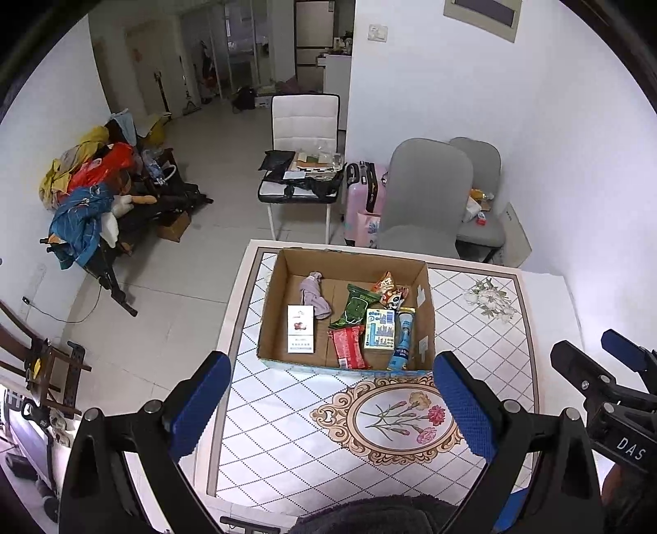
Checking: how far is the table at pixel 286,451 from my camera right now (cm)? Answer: roughly 42 cm
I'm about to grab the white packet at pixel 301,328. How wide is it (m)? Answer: roughly 0.06 m
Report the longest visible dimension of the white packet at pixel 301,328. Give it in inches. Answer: roughly 4 in
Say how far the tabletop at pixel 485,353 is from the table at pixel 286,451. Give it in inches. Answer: roughly 21 in
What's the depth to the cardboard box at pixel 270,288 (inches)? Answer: roughly 20 in
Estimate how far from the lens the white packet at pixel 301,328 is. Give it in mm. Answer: roughly 529 mm
